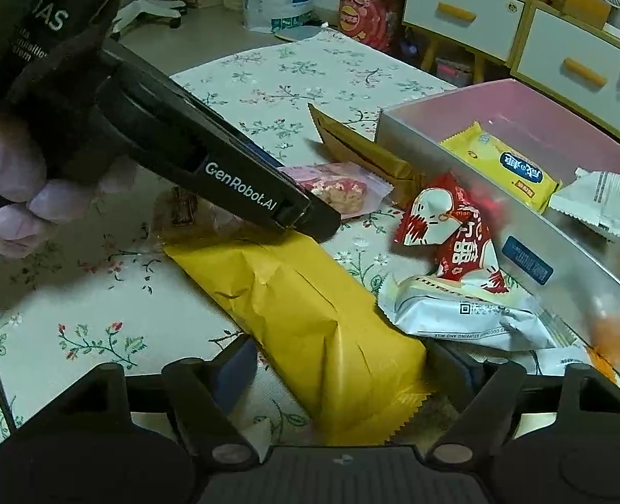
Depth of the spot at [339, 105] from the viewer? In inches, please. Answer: roughly 12.9 in
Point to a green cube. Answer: green cube not visible
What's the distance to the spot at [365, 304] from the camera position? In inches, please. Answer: roughly 5.4 in
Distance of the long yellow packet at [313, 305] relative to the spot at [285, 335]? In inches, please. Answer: roughly 0.7 in
